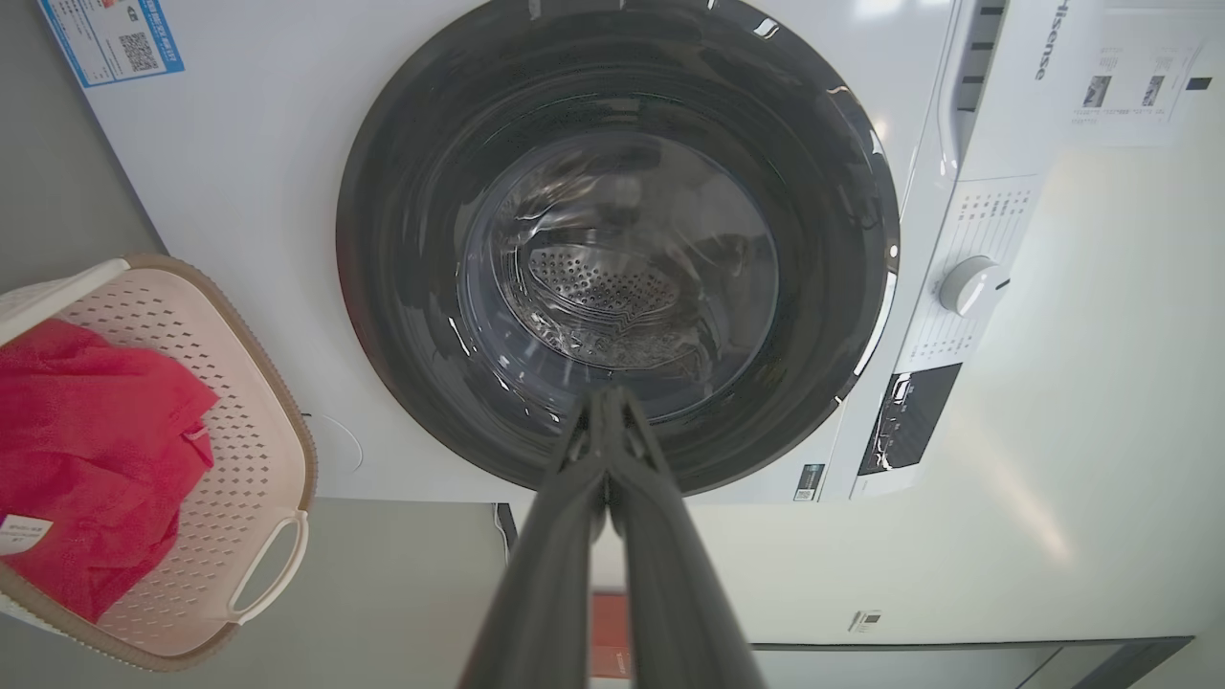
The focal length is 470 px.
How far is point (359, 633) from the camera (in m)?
0.77
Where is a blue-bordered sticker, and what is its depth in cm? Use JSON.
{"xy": [112, 32], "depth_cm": 34.4}
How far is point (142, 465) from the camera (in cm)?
36.2
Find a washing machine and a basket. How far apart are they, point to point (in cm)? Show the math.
Washing machine: at (517, 202), depth ≈ 41.3 cm
Basket: at (142, 300), depth ≈ 35.8 cm
Offset in the image plane ≈ 30.7 cm
Depth offset = 41.3 − 35.8 = 5.5 cm
Distance = √(offset in the image plane² + depth offset²) = √(30.7² + 5.5²) = 31.2 cm
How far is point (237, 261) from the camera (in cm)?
44.5
